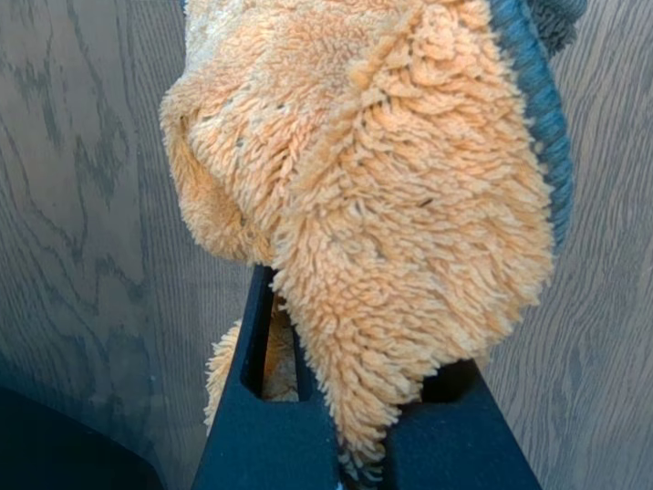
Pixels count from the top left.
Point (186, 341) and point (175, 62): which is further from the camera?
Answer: point (186, 341)
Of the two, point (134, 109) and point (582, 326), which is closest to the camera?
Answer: point (134, 109)
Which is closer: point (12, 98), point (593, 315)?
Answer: point (12, 98)
